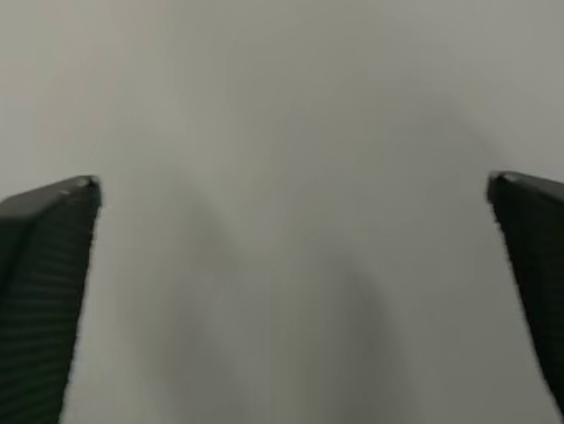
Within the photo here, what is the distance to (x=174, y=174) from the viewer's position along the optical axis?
143 millimetres

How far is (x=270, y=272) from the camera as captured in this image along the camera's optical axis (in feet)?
0.449

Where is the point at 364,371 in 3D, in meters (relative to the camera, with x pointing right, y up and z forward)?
(0.016, -0.030, 0.128)

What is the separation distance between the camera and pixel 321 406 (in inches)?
5.01

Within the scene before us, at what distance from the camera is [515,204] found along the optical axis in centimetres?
9.7

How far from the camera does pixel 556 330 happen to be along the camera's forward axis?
0.278ft

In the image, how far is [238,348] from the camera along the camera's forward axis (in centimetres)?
13.1

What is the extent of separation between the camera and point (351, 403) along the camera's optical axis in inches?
4.98

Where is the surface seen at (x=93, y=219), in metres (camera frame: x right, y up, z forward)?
(-0.029, -0.001, 0.100)

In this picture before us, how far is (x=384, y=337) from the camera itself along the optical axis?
130 millimetres

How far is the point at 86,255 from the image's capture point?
9.7cm
